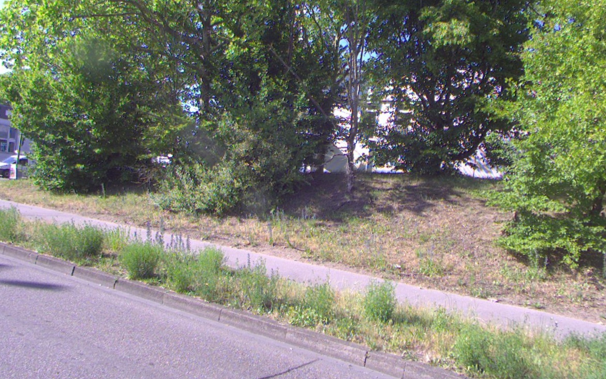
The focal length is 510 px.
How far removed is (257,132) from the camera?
14781mm

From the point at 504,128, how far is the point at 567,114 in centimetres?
502

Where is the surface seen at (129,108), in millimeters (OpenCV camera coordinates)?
(-5957, -2665, 17696)

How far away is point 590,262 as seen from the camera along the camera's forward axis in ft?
31.6

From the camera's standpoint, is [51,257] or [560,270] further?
[560,270]

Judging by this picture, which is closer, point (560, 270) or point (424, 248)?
point (560, 270)

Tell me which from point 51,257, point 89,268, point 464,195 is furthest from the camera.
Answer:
point 464,195

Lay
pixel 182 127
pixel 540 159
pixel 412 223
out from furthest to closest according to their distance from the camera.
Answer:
pixel 182 127, pixel 412 223, pixel 540 159

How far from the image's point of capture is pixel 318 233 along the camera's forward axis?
39.8 ft

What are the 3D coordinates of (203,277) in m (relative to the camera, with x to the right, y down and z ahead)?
(-1.35, 1.15, 6.93)

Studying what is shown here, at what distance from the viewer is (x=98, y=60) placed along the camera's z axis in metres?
17.8

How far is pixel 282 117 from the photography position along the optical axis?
52.2 feet

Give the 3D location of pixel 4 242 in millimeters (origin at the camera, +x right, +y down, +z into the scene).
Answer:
(-5441, 926, 9386)

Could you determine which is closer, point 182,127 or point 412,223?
point 412,223

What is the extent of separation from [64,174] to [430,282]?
1323 cm

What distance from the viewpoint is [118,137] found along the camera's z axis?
56.6ft

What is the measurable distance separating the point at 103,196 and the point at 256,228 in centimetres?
661

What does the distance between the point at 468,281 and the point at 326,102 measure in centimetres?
1036

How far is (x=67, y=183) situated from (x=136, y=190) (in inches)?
98.1

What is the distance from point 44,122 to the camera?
17675 millimetres

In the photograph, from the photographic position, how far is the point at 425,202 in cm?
1332

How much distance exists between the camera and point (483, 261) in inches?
398

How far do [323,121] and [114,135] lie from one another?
6858 mm
